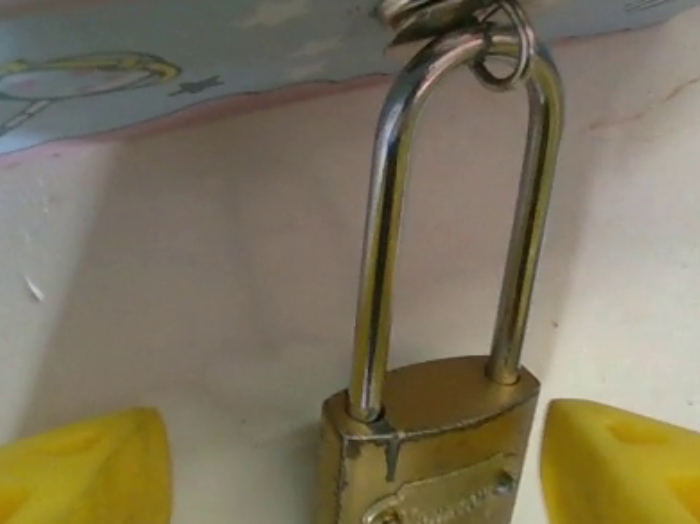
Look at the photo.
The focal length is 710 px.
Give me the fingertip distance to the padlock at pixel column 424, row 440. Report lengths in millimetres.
approx. 13 mm

